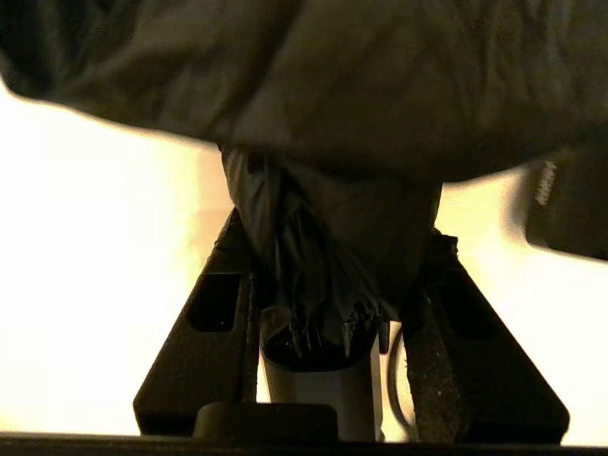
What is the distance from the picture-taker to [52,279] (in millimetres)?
249

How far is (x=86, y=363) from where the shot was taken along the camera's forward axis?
279mm

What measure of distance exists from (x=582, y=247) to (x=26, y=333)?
0.337 meters

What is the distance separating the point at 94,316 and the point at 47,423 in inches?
3.71

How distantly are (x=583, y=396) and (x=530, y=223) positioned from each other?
0.694 ft

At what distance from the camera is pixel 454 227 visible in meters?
0.214

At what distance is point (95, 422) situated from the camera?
29.7 cm

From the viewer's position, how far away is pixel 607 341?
1.061 ft

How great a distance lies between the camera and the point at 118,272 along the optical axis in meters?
0.250

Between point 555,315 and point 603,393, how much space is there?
0.442 feet

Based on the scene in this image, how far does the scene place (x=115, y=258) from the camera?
9.57 inches

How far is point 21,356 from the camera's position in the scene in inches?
10.34

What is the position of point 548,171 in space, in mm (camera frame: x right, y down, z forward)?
(122, -28, 209)

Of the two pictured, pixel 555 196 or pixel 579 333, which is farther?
pixel 579 333

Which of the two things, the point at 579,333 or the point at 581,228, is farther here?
the point at 579,333

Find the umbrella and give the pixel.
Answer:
(338, 253)

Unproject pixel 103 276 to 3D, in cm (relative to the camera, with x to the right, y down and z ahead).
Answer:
(-12.6, 3.0, 25.2)
